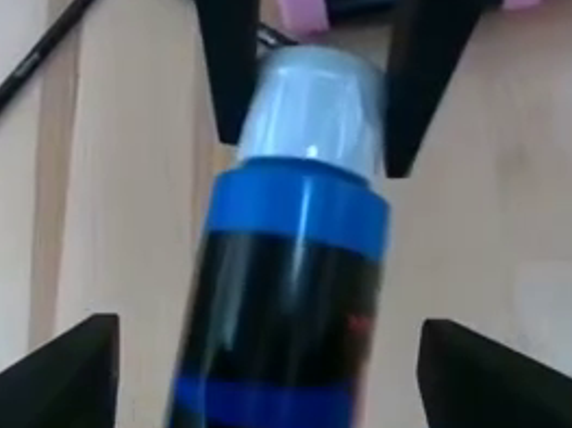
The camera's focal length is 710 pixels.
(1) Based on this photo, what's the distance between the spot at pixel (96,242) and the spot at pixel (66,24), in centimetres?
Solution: 9.0 centimetres
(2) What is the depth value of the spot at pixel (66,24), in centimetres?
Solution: 25.7 centimetres
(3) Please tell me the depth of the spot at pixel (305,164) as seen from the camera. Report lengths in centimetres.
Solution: 12.3 centimetres
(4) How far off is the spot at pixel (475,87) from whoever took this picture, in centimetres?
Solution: 21.9 centimetres
